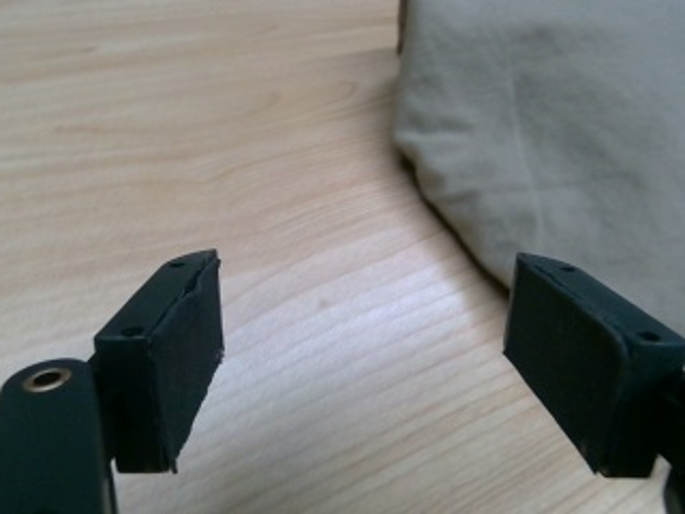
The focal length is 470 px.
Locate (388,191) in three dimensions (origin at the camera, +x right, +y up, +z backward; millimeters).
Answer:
(19, 28, -198)

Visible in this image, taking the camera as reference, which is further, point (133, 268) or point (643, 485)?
point (133, 268)

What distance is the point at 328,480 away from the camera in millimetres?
127

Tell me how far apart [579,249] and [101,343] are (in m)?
0.172

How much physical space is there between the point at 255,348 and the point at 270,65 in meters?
0.160

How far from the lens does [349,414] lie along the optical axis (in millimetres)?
139

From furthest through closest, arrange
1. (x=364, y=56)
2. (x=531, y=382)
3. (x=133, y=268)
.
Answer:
(x=364, y=56) > (x=133, y=268) > (x=531, y=382)

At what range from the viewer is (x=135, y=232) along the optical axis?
0.164 meters

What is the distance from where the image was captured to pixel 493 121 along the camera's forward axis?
0.646 feet

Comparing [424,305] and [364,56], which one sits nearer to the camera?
[424,305]

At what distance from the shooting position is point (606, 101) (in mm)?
186

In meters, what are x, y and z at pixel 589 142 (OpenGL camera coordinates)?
(0.097, 0.045, -0.188)

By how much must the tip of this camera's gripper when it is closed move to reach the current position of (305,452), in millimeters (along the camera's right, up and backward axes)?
(-14, -48, -16)

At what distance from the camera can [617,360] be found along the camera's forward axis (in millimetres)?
70

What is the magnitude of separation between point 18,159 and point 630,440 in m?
0.210

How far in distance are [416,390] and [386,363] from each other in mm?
13

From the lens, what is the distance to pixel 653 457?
0.072m

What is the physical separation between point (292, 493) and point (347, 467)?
0.055 feet

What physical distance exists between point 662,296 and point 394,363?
0.105 metres

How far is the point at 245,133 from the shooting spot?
0.672 feet

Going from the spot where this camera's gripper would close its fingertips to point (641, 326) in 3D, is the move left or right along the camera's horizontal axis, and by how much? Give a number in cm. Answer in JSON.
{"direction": "right", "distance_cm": 4.2}

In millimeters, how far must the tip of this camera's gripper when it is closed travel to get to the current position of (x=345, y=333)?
45

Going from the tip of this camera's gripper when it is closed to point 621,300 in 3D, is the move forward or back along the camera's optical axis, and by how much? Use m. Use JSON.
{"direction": "back", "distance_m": 0.033}

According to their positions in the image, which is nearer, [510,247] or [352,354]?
[352,354]

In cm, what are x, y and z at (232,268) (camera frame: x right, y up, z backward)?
(-3.9, -0.4, -16.2)

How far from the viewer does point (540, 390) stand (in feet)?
0.293

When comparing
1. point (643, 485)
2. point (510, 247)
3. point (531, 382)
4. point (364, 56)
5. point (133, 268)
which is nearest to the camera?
point (531, 382)
